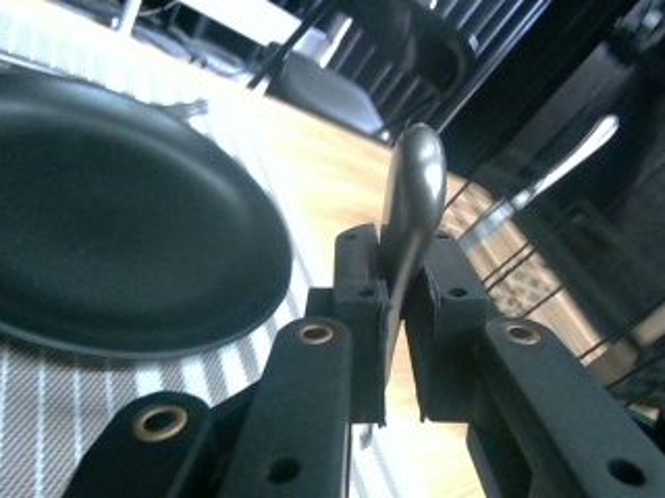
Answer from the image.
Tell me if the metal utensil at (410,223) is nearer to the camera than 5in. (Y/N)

Y.

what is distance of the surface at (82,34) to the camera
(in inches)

15.9

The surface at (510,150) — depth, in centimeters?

167.4

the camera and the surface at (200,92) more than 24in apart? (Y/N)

N.

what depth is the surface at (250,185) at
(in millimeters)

334

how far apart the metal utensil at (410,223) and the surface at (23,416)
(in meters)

0.181

